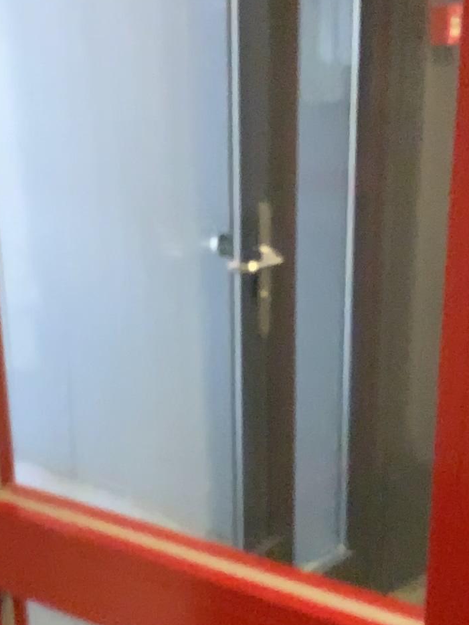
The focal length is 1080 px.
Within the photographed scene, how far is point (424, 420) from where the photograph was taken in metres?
2.84

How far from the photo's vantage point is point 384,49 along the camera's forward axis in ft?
8.73

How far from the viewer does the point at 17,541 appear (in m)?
1.04

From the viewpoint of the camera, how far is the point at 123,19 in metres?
1.50

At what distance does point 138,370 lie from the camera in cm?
161

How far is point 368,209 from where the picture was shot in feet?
9.11

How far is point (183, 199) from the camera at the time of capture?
1.68 meters

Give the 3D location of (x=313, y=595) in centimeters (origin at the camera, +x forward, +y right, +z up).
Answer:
(88, 7, -23)

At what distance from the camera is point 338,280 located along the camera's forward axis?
2.86 m

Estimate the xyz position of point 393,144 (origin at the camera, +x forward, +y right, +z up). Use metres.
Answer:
(2.70, 0.39, 0.41)

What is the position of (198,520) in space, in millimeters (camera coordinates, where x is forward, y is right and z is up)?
(1861, -63, -362)

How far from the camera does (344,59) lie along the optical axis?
267cm
